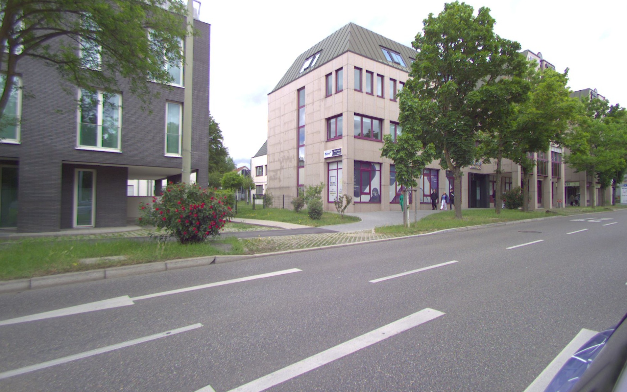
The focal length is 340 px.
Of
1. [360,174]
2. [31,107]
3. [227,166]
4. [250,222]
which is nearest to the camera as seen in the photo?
[31,107]

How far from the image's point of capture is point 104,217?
16.2 metres

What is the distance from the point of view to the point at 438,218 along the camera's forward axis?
57.8 feet

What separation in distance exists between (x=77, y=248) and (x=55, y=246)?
670 millimetres

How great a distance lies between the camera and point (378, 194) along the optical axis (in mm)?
25669

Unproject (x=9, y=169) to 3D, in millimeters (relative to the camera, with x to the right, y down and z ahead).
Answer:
(-15467, -1276, 17058)

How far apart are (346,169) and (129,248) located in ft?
57.2

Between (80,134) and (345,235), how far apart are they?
12.3 meters

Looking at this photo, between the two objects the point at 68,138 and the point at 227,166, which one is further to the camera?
the point at 227,166

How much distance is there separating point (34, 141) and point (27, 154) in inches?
23.0

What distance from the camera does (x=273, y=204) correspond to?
2916cm

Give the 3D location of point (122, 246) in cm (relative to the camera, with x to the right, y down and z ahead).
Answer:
(-437, 110, 769)

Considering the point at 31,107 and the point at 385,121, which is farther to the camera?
the point at 385,121

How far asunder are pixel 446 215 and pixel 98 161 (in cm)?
1797

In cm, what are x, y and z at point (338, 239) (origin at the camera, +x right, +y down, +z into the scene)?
(82, 134, 1078)

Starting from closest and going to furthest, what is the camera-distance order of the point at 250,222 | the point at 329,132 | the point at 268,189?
the point at 250,222 < the point at 329,132 < the point at 268,189

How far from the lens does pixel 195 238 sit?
890cm

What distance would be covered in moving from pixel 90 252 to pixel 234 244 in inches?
123

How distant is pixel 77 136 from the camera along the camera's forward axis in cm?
1455

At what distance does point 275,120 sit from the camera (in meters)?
32.1

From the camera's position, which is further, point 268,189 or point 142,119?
point 268,189

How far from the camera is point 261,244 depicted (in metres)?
9.59

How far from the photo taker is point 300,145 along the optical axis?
2858 cm
